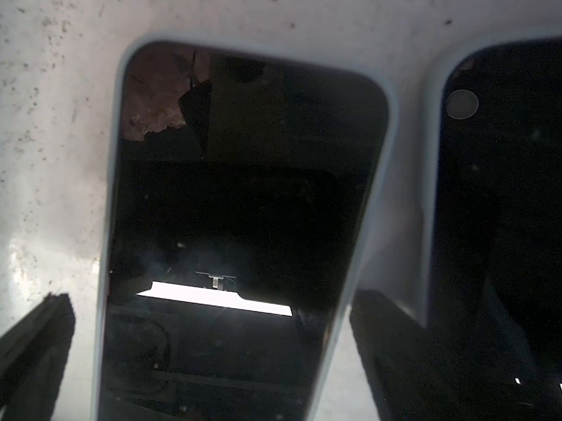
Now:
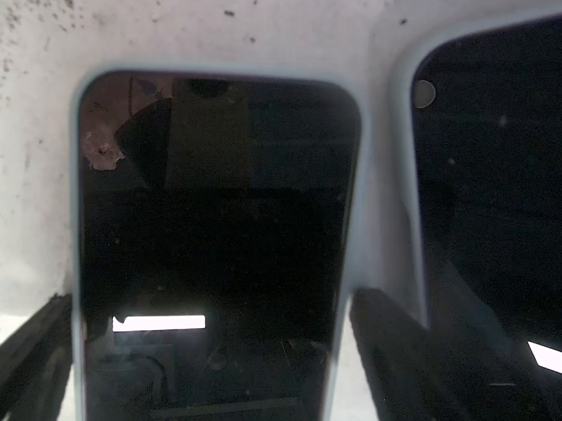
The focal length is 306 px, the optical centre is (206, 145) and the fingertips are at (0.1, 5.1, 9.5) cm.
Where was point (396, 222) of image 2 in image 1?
[410, 223]
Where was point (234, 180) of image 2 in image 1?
[267, 159]
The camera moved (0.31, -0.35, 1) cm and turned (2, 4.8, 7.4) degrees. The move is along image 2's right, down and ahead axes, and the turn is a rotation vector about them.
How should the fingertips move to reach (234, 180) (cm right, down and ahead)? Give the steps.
Same point in image 1: (267, 159)
Lens distortion: small, but non-square pixels can throw off triangulation
Estimated depth ≈ 8.6 cm
Right of the camera = (x − centre x) × depth ÷ focal length = (234 − 206) × 8.6 ÷ 306 = 0.8 cm
Down from the camera = (y − centre y) × depth ÷ focal length = (180 − 145) × 8.6 ÷ 306 = 1.0 cm
From the fingertips = (right, down, depth) − fingertips = (0.8, 1.0, 8.6) − (0.1, 5.1, 9.5) = (0.7, -4.1, -0.9) cm
Between the fingers? no
